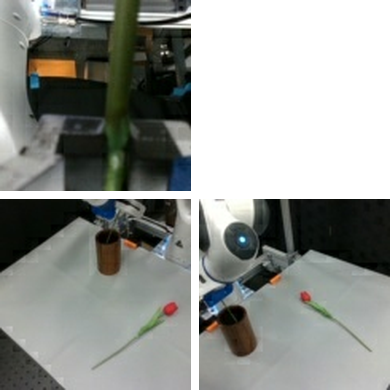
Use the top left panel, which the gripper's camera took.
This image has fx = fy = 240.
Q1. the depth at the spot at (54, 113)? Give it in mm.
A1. 1018 mm.

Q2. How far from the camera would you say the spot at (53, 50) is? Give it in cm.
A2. 209.0 cm.

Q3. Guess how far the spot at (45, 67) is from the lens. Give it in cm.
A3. 212.9 cm.

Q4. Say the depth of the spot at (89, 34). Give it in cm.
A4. 159.7 cm.

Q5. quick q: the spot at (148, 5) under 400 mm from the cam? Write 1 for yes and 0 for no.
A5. 0

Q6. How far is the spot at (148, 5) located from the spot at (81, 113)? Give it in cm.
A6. 56.5 cm.

